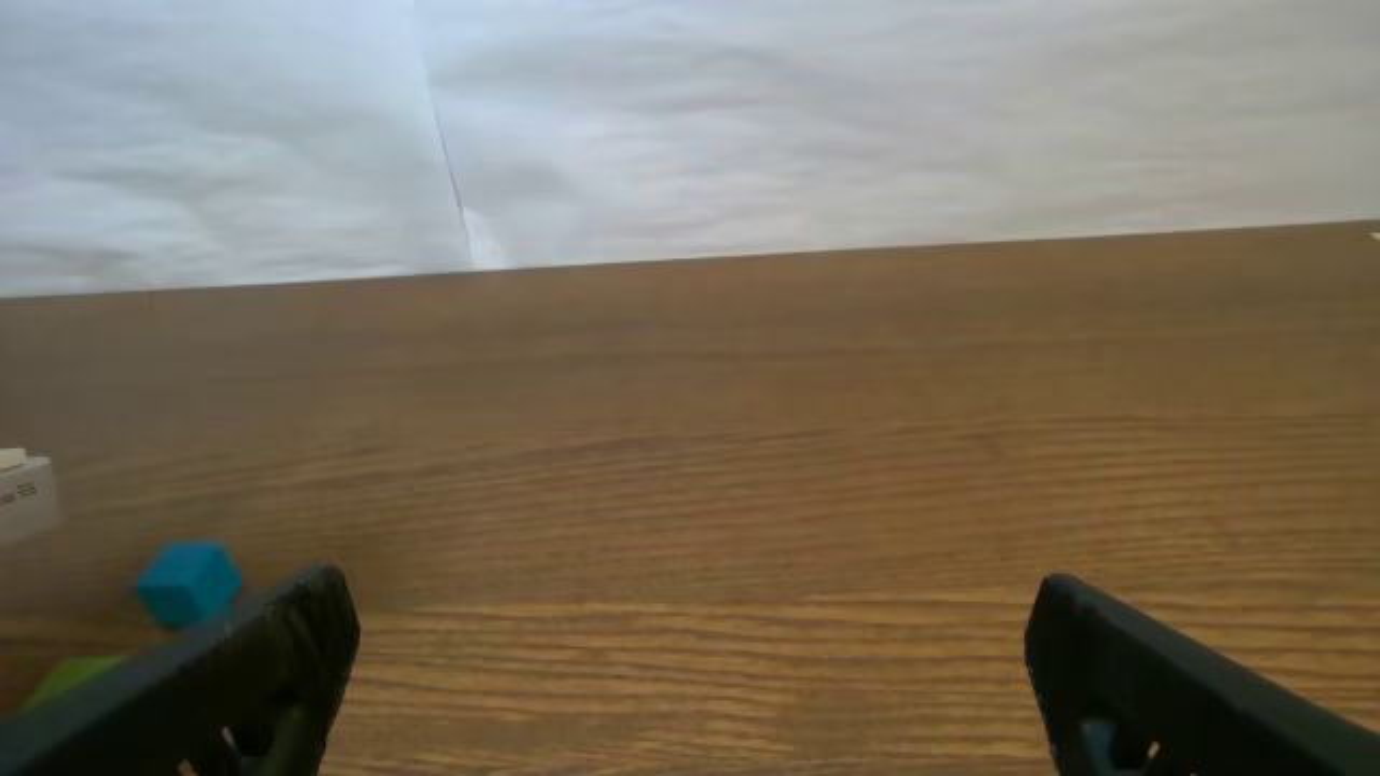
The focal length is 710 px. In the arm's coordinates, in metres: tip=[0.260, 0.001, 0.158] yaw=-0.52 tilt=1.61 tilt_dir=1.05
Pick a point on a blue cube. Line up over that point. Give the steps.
Blue cube: at (190, 583)
Where the gripper would land: below the image
Offset right in the image ~ -0.243 m
Offset up in the image ~ 0.134 m
Image right, in the arm's axes = (cos(yaw), sin(yaw)) = (cos(-0.52), sin(-0.52)) = (0.868, -0.497)
Image up, in the arm's axes = (-sin(yaw), cos(yaw)) = (0.497, 0.868)
Move = offset right * image right + offset up * image up = -0.243 * (0.868, -0.497) + 0.134 * (0.497, 0.868) = (-0.144, 0.237) m
Target = tip + move = (0.260, 0.001) + (-0.144, 0.237) = (0.116, 0.238) m
Distance to move = sqrt((-0.144)**2 + 0.237**2) = 0.277 m
Lined up already (within 0.02 m)? 0.277 >= 0.02, so no
